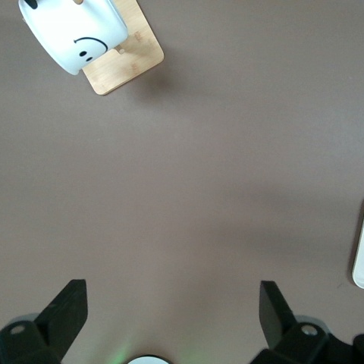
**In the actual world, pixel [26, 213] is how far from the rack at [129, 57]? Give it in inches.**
16.1 inches

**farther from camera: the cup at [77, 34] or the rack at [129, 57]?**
The rack

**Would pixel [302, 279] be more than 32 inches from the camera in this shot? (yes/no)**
No

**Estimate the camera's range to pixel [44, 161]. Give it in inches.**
25.4 inches

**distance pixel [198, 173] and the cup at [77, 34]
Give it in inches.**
14.7 inches

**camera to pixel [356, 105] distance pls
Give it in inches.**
23.2 inches

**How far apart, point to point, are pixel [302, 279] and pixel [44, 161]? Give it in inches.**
24.7 inches

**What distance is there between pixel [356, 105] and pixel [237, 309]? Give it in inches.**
20.2 inches

